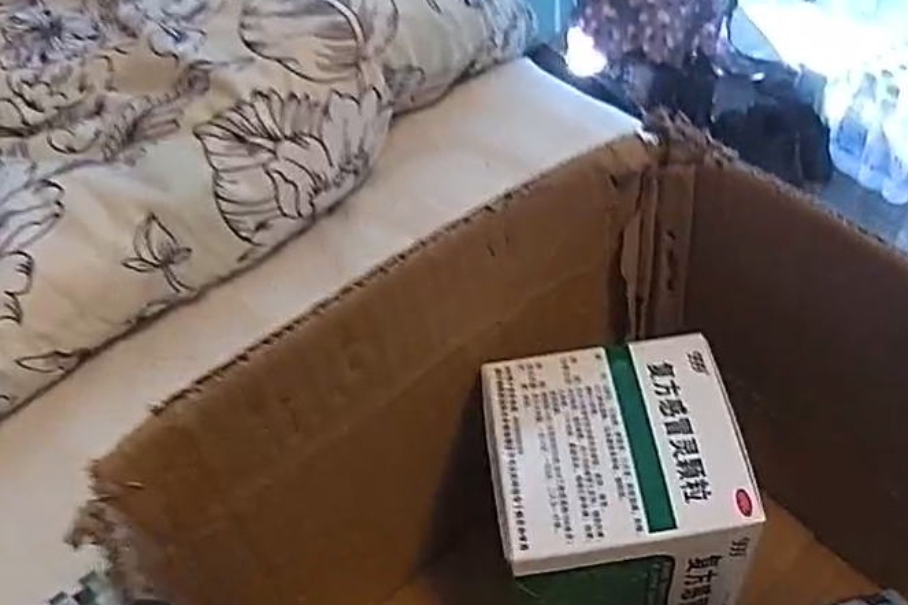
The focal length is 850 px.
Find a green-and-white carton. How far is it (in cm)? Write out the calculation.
Location: (629, 505)
Opposite edges: (499, 516), (754, 479)
Size in the image = √((754 − 499)² + (516 − 479)²) = 258 px
True size ≈ 7.7 cm
Distance = focal length × true size ÷ size in the image = 850 × 7.7 ÷ 258 = 25.4 cm
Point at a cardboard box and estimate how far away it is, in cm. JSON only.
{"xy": [308, 498], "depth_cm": 25.9}
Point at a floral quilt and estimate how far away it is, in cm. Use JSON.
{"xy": [49, 78], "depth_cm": 45.0}
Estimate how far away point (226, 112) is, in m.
0.431
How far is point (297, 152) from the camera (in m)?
0.441
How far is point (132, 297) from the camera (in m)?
0.416
